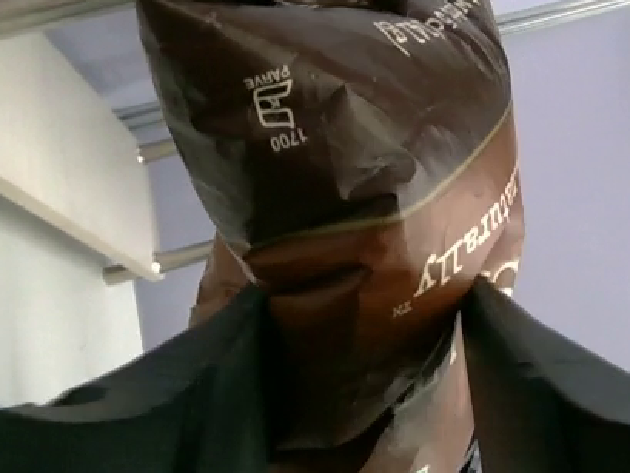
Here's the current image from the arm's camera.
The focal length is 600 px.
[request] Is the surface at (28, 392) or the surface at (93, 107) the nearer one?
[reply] surface at (28, 392)
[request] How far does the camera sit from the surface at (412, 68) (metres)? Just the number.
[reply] 0.110
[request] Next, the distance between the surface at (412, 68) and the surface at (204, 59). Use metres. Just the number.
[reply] 0.038
